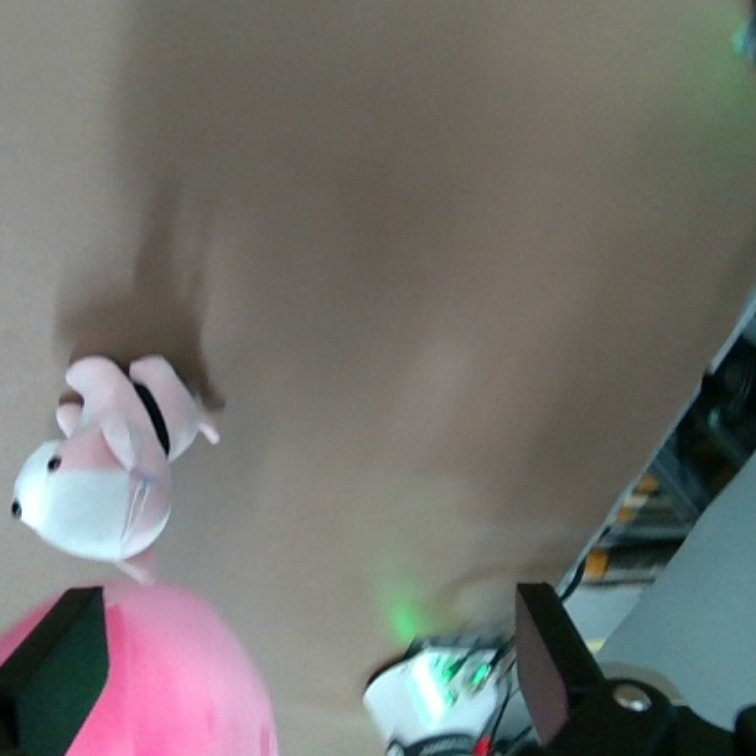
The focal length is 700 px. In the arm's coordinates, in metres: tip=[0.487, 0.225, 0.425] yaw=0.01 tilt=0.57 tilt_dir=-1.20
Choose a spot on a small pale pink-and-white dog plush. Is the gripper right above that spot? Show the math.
Small pale pink-and-white dog plush: at (94, 491)
Going straight down, the gripper lands at: (199, 75)
Error right in the image ≈ -0.118 m
Error up in the image ≈ -0.234 m
Image right, in the arm's axes = (cos(yaw), sin(yaw)) = (cos(0.01), sin(0.01)) = (1.000, 0.010)
Image up, in the arm's axes = (-sin(yaw), cos(yaw)) = (-0.010, 1.000)
Move = error right × image right + error up × image up = -0.118 × (1.000, 0.010) + (-0.234) × (-0.010, 1.000) = (-0.116, -0.235) m
Target = tip + move = (0.487, 0.225) + (-0.116, -0.235) = (0.371, -0.010) m
Distance to move = √((-0.116)² + (-0.235)²) = 0.262 m
Lined up (within 0.02 m)? 0.262 ≥ 0.02, so no
